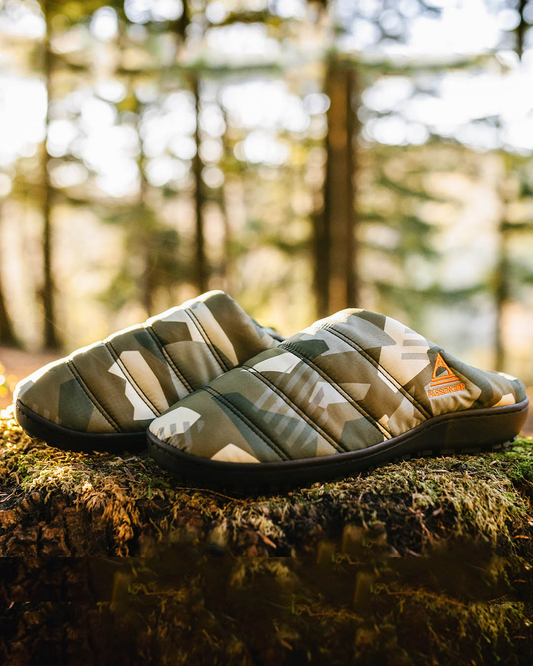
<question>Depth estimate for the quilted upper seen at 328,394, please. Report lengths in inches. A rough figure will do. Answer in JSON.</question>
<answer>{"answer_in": 15}</answer>
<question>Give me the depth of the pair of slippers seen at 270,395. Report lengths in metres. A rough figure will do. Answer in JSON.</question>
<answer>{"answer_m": 0.36}</answer>
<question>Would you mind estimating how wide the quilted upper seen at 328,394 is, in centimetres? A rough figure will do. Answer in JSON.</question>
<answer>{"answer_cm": 9}</answer>
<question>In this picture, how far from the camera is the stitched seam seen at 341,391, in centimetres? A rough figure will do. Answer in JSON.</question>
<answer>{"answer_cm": 37}</answer>
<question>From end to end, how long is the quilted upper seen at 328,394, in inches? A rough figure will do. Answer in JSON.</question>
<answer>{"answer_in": 10}</answer>
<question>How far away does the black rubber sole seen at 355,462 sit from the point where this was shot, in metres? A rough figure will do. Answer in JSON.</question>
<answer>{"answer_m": 0.36}</answer>
